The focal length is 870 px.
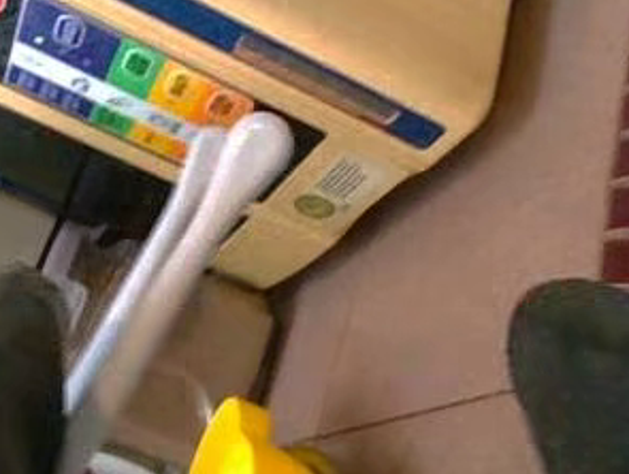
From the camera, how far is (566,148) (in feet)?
1.059

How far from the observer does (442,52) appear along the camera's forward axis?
0.338m

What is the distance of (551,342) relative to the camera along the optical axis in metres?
0.094

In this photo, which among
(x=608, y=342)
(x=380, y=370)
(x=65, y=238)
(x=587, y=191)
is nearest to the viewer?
(x=608, y=342)

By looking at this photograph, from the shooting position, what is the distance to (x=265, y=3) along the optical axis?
316 millimetres

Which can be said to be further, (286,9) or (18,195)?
(18,195)

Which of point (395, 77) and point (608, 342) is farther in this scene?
point (395, 77)

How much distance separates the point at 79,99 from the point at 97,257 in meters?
0.128

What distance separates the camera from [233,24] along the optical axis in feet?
1.056

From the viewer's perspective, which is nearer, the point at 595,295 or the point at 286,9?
the point at 595,295

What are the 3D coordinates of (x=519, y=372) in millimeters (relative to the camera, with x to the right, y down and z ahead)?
(24, 16, 101)

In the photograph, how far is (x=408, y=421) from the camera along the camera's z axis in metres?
0.341

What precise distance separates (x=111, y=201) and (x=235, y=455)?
18.7 centimetres

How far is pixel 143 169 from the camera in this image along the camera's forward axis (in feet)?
1.398

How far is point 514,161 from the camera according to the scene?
352 millimetres

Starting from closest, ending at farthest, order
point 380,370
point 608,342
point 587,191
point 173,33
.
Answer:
1. point 608,342
2. point 587,191
3. point 173,33
4. point 380,370

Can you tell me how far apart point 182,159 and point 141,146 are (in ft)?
0.066

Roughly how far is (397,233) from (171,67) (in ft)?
0.478

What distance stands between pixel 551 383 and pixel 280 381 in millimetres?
406

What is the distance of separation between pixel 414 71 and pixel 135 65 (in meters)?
0.114

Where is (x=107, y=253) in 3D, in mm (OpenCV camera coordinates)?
(-121, 9, 491)

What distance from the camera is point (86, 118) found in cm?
39.4

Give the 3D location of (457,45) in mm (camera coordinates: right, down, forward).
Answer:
(55, -75, 342)
